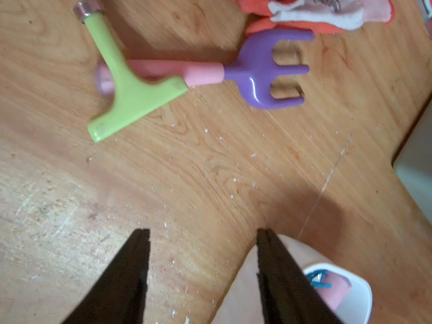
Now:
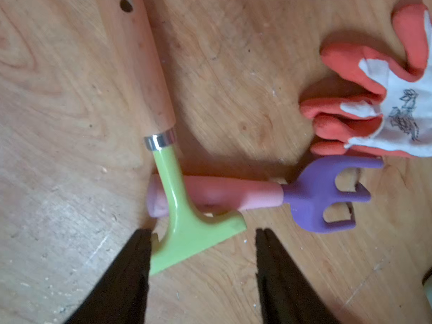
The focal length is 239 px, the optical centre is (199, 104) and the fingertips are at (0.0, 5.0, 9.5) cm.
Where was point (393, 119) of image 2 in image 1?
out of view
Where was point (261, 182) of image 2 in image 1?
[202, 62]
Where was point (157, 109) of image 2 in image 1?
out of view
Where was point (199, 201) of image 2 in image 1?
[142, 73]
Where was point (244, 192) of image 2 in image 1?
[185, 66]
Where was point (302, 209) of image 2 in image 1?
[246, 83]
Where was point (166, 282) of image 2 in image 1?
[137, 175]
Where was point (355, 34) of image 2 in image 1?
out of view
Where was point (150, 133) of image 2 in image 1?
[76, 1]
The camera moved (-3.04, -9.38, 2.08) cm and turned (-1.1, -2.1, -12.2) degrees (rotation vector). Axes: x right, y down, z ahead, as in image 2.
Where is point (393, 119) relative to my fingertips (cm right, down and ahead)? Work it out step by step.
In image 1: out of view, so can't triangulate
Depth: about 21.8 cm
Right of the camera = (x - centre x) * depth / focal length = (393 - 199) * 21.8 / 239 = 17.7 cm
Down from the camera = (y - centre y) * depth / focal length = (119 - 104) * 21.8 / 239 = 1.4 cm
Offset = (right, down, depth) - fingertips = (17.7, 1.4, 21.8) - (0.0, 5.0, 9.5) = (17.7, -3.6, 12.3) cm
If I closed now, would that point be between the fingertips? no
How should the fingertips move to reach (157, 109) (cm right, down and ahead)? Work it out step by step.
In image 1: out of view, so can't triangulate
Depth: about 13.0 cm
Right of the camera = (x - centre x) * depth / focal length = (157 - 199) * 13.0 / 239 = -2.3 cm
Down from the camera = (y - centre y) * depth / focal length = (109 - 104) * 13.0 / 239 = 0.3 cm
Offset = (right, down, depth) - fingertips = (-2.3, 0.3, 13.0) - (0.0, 5.0, 9.5) = (-2.3, -4.7, 3.5) cm
If I closed now, would that point be between the fingertips? no
